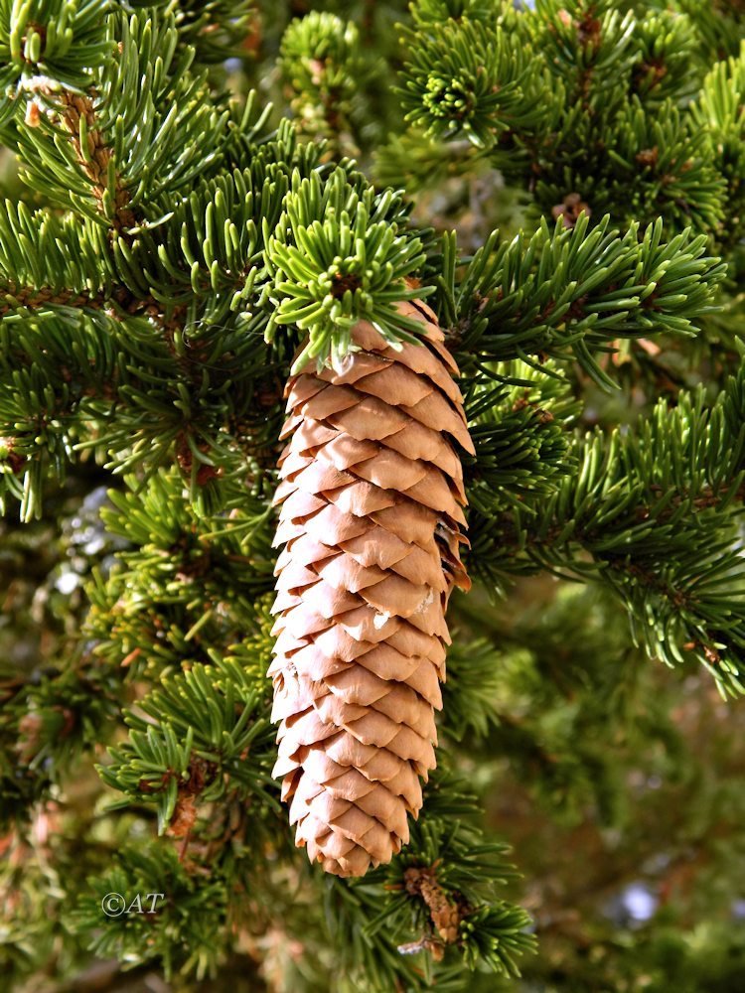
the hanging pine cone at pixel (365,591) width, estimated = 0.039 meters
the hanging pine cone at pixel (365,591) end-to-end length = 0.120 meters
